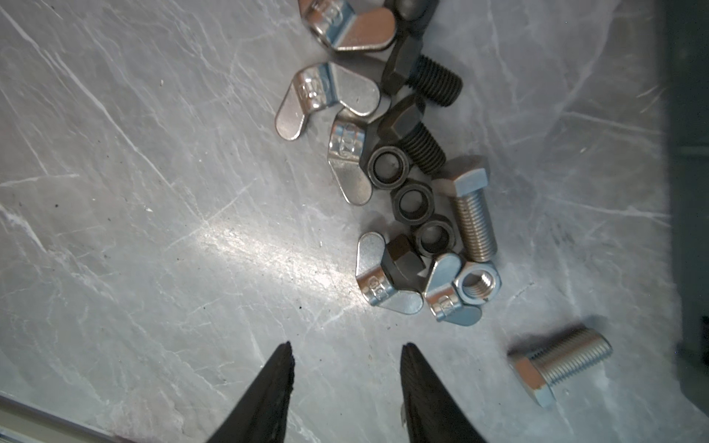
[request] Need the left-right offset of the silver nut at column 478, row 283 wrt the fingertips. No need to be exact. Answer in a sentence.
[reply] The left-right offset of the silver nut at column 478, row 283 with respect to the end effector is 3 in right.
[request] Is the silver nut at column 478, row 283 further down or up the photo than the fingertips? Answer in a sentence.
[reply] In the photo, the silver nut at column 478, row 283 appears further up.
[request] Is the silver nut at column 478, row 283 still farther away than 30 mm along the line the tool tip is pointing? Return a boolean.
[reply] True
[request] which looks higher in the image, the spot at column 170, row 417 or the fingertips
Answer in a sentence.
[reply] In the image, the fingertips appear higher than the spot at column 170, row 417.
